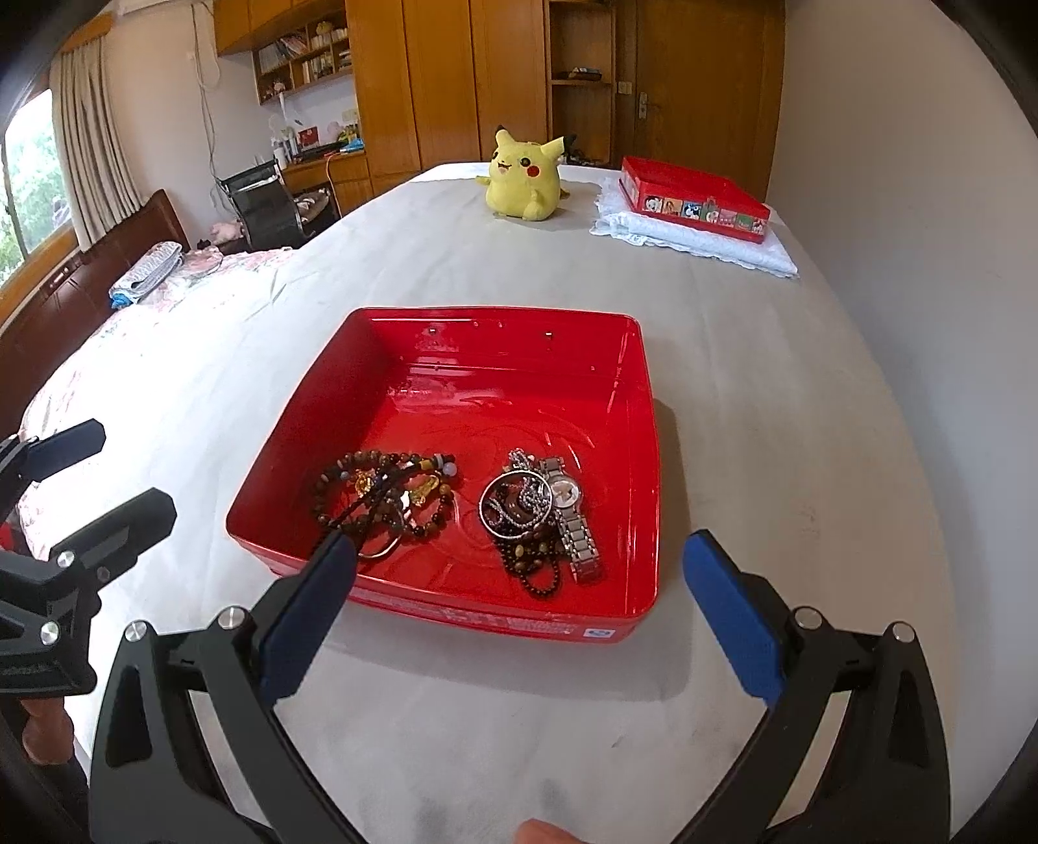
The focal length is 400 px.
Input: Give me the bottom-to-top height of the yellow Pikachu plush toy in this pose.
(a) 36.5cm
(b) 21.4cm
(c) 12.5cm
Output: c
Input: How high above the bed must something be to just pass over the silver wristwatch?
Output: 1.6cm
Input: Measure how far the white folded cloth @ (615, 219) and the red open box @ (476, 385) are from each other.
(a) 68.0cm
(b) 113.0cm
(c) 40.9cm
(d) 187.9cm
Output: c
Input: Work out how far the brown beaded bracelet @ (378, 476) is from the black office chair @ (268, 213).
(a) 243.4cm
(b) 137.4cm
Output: a
